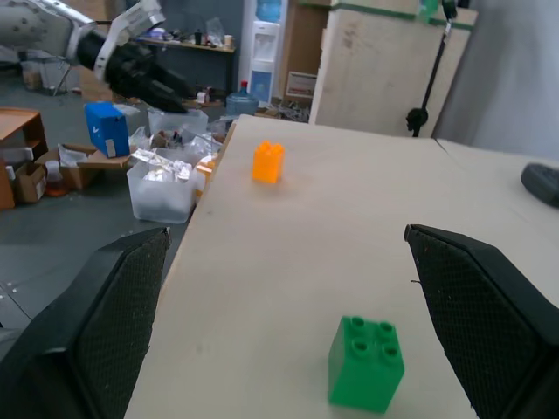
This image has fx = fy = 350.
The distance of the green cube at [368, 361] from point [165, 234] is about 13.3 cm.
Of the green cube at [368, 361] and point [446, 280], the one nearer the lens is point [446, 280].
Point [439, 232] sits 9.1 cm from the camera.
